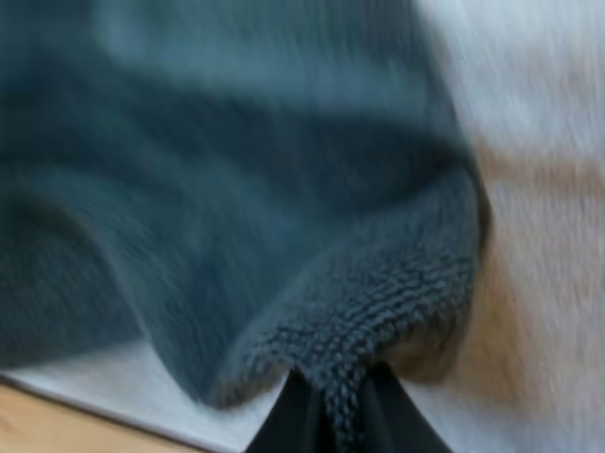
In the actual world, the surface at (492,294) is how far from the surface at (121,424)?
Around 160 mm, point to point.

How much more distant from the viewpoint is the surface at (32,385) than the surface at (114,319)?
It's 72 mm farther away.

Find the distance between the surface at (472,393) and the camera.
203 mm from the camera.

please estimate depth for the surface at (492,294)
Its depth is about 196 mm.

Is the surface at (197,308) nearer the camera than the surface at (121,424), or is it the reverse?
The surface at (197,308) is closest.

